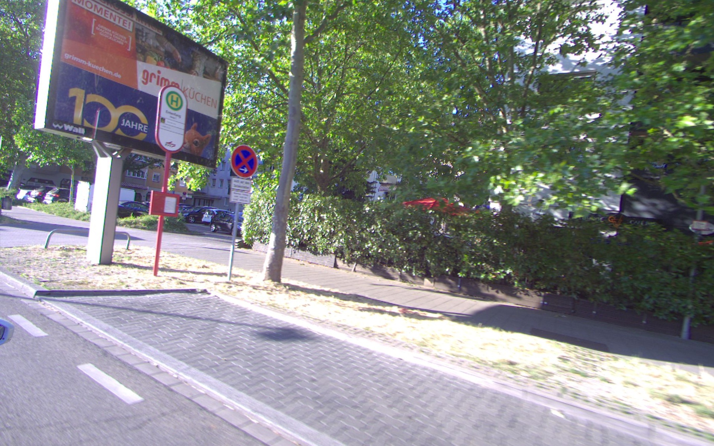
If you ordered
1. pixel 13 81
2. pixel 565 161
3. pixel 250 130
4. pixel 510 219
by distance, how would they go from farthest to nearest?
pixel 13 81 → pixel 510 219 → pixel 250 130 → pixel 565 161

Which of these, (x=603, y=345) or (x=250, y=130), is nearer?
(x=603, y=345)

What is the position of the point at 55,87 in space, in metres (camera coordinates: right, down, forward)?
(-5.67, -2.63, 6.88)

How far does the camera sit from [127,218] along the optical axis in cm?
1968

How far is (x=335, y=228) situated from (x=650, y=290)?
852cm

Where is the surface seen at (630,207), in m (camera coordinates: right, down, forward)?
(10.65, -0.97, 14.36)

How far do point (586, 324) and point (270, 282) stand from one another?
7.14 meters

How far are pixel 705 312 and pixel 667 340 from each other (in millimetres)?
961

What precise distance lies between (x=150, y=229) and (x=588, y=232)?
19423 mm

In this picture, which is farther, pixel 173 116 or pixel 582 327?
pixel 582 327

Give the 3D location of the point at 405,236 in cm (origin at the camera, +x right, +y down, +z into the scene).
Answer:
(141, 9, 1107)

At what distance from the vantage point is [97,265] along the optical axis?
7.69 metres

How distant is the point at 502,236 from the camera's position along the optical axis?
9653mm

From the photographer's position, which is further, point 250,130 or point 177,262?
point 250,130

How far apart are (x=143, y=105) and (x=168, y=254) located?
167 inches

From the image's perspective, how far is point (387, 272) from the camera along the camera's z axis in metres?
11.8

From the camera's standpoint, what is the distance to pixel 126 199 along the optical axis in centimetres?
2315

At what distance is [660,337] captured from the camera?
319 inches

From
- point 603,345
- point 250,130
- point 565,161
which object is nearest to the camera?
point 565,161

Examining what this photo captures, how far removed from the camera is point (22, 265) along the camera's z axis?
22.9 ft

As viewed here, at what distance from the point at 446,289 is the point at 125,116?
9096mm

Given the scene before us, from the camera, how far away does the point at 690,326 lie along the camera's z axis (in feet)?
26.7

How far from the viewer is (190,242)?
51.9ft
